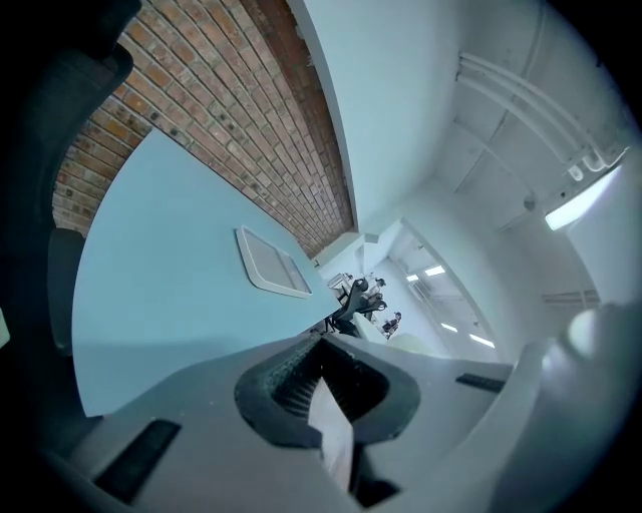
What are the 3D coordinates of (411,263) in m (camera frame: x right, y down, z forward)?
(3.363, 0.210, 5.108)

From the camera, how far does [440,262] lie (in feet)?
6.464

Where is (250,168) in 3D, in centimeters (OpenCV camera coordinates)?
(-39.4, -49.8, 73.3)

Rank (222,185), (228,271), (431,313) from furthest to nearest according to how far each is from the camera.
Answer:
1. (431,313)
2. (222,185)
3. (228,271)

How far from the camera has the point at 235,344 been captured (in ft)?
0.675

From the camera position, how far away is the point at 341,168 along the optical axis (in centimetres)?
115.4

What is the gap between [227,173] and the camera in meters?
0.670

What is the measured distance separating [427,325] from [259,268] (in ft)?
22.093

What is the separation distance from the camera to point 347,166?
3.375ft

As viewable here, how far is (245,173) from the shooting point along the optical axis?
0.737 meters

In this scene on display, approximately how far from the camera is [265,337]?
0.277 meters

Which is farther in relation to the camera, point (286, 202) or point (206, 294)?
point (286, 202)

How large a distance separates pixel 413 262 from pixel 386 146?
4903 millimetres

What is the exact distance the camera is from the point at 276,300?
1.353ft

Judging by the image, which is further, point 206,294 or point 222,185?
point 222,185

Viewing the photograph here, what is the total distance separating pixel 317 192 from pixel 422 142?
129.0cm

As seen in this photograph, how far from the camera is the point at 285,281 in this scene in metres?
0.499

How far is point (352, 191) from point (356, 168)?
0.274 meters

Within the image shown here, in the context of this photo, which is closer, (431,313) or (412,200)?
(412,200)

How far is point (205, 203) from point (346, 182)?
1.251 meters

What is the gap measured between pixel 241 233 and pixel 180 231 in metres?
0.199

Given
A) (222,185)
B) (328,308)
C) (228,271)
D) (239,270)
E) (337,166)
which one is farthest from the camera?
(337,166)

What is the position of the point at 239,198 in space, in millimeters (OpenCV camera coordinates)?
(-431, -310, 716)
